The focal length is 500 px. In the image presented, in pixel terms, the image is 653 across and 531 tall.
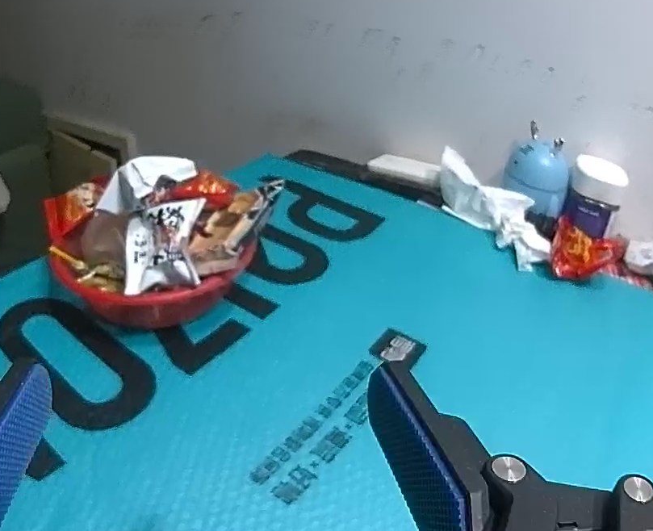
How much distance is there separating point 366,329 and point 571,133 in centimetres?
37.1

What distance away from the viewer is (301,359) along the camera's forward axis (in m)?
0.385

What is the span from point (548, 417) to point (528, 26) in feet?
1.428

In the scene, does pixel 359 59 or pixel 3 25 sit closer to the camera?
pixel 359 59

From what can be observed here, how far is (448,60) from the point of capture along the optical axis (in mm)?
593

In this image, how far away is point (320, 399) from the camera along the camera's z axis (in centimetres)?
35.3

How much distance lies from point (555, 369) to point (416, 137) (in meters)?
0.388

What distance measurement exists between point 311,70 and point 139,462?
595 mm

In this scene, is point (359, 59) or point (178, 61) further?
point (178, 61)

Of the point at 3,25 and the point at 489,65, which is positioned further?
the point at 3,25

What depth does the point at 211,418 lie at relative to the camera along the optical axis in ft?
1.072

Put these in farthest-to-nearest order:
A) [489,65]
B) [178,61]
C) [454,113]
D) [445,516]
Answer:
[178,61] > [454,113] > [489,65] > [445,516]

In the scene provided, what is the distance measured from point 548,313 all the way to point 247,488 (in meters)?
0.322

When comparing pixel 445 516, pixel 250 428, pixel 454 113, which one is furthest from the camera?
pixel 454 113

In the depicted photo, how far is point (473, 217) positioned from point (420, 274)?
0.432ft

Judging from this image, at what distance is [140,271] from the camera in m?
0.347

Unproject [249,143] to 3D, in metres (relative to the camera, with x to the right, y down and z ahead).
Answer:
(-0.128, -0.210, 0.830)

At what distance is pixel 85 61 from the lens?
3.159 ft

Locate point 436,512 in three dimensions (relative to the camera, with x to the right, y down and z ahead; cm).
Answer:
(2.3, 4.7, 8.5)

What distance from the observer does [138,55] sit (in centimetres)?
87.0

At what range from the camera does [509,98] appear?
1.885 feet

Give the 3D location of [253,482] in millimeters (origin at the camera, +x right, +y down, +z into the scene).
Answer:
(-40, 137, 291)

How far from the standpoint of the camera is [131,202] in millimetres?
342
